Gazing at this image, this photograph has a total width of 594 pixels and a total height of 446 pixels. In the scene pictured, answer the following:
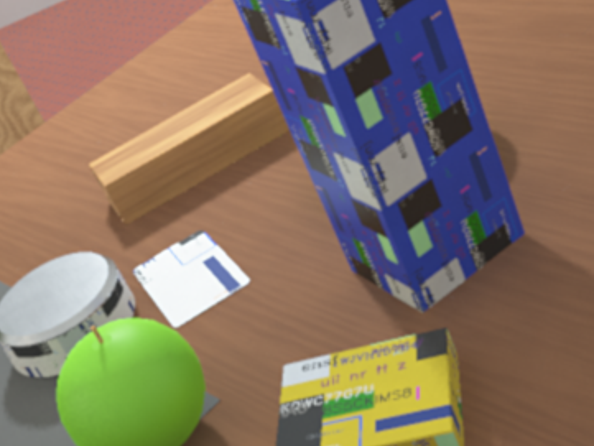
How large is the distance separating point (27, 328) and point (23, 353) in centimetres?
1.5

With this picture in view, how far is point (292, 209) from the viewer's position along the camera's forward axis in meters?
0.747

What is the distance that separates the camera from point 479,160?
0.602m

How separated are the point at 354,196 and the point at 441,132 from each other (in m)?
0.056

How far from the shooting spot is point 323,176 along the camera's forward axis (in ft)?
2.018

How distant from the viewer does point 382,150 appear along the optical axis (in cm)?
56.6

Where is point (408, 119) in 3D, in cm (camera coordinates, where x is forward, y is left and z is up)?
(56.9, -5.6, 5.2)

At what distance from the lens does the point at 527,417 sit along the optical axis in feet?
1.732

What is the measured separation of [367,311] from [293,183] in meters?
0.165

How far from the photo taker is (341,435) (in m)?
0.532

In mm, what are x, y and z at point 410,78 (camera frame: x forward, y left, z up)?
(562, -56, 71)

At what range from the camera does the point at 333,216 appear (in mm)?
639

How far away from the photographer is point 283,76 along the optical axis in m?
0.578

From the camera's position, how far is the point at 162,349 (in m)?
0.569

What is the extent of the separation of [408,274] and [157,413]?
5.85 inches

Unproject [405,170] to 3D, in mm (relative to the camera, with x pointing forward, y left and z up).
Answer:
(577, -55, 27)
